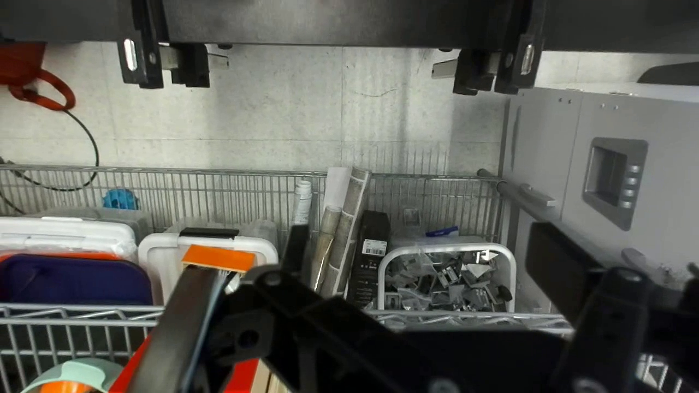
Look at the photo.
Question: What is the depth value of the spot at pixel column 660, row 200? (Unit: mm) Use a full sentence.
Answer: The spot at pixel column 660, row 200 lies at roughly 521 millimetres from the camera.

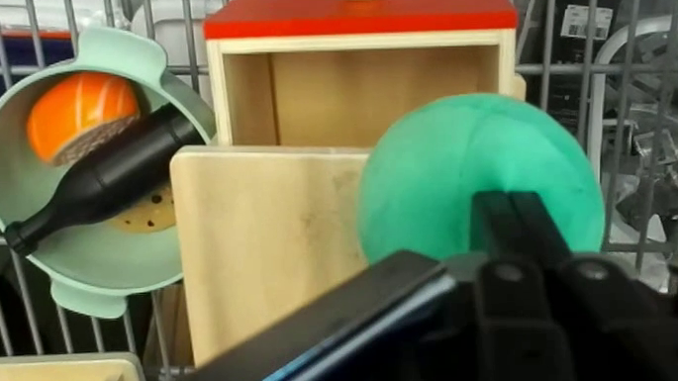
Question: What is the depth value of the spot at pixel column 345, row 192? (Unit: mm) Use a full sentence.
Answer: The spot at pixel column 345, row 192 lies at roughly 273 millimetres from the camera.

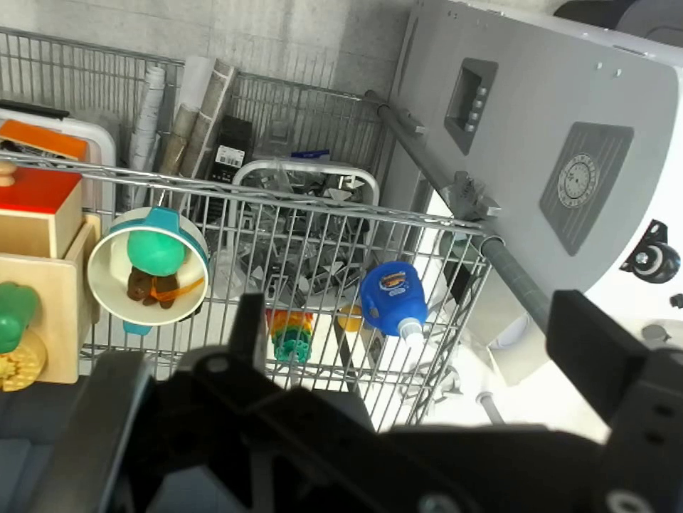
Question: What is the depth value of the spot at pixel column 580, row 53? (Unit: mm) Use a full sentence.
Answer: The spot at pixel column 580, row 53 lies at roughly 553 millimetres from the camera.

